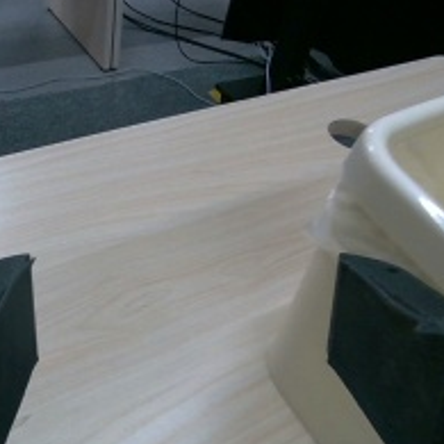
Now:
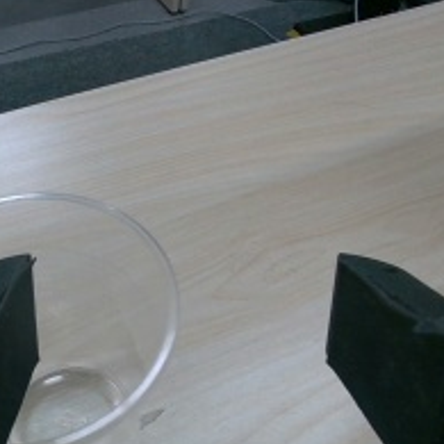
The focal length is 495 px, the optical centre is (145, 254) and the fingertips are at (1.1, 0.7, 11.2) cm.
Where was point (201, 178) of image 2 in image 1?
[80, 232]
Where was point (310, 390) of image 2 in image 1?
[147, 398]
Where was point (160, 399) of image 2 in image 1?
[28, 408]
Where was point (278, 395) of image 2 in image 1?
[122, 402]
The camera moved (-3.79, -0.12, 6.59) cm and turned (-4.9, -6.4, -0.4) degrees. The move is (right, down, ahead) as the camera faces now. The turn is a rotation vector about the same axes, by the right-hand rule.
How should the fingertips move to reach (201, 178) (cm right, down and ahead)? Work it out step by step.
Same point in image 1: (80, 232)
Lens distortion: small
With the camera's turn undone = (80, 232) rotated by (4.9, 6.4, 0.4) degrees = (136, 189)
Parallax in x = 136 - 201 = -65 px
Pixels from centre = 136 - 145 = -9 px
Depth = (focal length · move right - pixels from centre · move ahead) / parallax = (495 · (-3.79) - (-9) · 6.59) / (-65) = (-1876.05 - (-59.31)) / (-65) = -1816.74 / (-65) = 27.9 cm
Right of the camera = (x - centre x) · depth / focal length = (201 - 145) · 27.9 / 495 = 3.2 cm
Down from the camera = (y - centre y) · depth / focal length = (178 - 254) · 27.9 / 495 = -4.3 cm
Offset = (right, down, depth) - fingertips = (3.2, -4.3, 27.9) - (1.1, 0.7, 11.2) = (2.1, -5.0, 16.7) cm
Between the fingers? no
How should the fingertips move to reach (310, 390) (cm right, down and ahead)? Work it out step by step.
Same point in image 1: (147, 398)
Lens distortion: small
With the camera's turn undone = (147, 398) rotated by (4.9, 6.4, 0.4) degrees = (201, 354)
Parallax in x = 201 - 310 = -109 px
Pixels from centre = 201 - 145 = 56 px
Depth = (focal length · move right - pixels from centre · move ahead) / parallax = (495 · (-3.79) - 56 · 6.59) / (-109) = (-1876.05 - 369.04) / (-109) = -2245.09 / (-109) = 20.6 cm
Right of the camera = (x - centre x) · depth / focal length = (310 - 145) · 20.6 / 495 = 6.9 cm
Down from the camera = (y - centre y) · depth / focal length = (390 - 254) · 20.6 / 495 = 5.7 cm
Offset = (right, down, depth) - fingertips = (6.9, 5.7, 20.6) - (1.1, 0.7, 11.2) = (5.8, 5.0, 9.4) cm
Between the fingers? no
